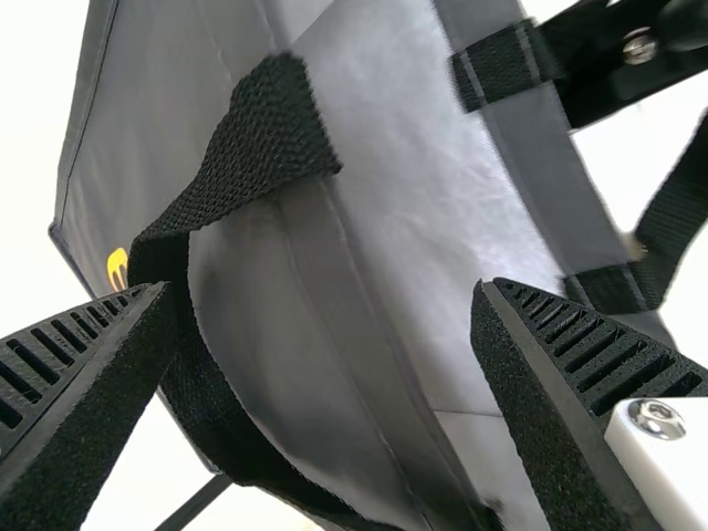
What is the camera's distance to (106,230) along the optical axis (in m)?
0.259

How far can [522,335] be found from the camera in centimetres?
8.8

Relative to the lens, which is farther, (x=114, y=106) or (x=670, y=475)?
(x=114, y=106)

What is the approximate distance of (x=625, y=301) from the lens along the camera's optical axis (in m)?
0.195

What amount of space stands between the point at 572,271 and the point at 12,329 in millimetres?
433

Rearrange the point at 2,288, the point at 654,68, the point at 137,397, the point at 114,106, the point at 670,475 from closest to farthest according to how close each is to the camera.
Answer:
the point at 670,475 → the point at 137,397 → the point at 654,68 → the point at 114,106 → the point at 2,288

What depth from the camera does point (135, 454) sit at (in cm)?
40.4

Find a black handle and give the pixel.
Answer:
[249, 149]

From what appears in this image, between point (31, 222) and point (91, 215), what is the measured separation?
0.178m

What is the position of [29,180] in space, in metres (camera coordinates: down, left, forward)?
(-0.078, 0.302, 0.399)

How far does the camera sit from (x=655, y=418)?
0.061m

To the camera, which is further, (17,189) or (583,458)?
(17,189)

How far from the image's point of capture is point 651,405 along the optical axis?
2.47 inches

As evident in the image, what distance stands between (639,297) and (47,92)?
522 mm

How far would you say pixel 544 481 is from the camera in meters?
0.074

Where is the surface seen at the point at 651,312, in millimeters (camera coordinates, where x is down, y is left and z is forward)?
(21, -132, 192)

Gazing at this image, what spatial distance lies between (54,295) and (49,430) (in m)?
0.399

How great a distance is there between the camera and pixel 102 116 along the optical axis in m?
0.209
